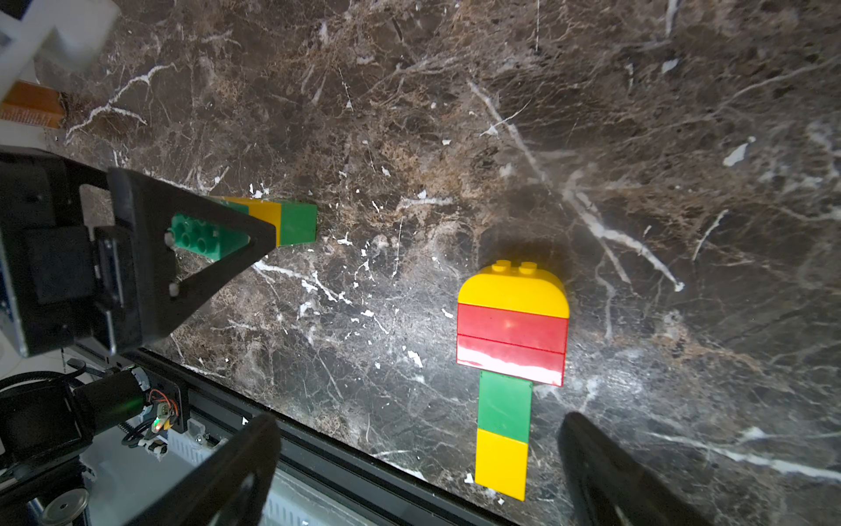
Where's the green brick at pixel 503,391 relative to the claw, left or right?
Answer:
right
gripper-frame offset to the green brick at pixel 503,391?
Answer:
right 2.0 inches, then down 2.4 inches, then forward 2.7 inches
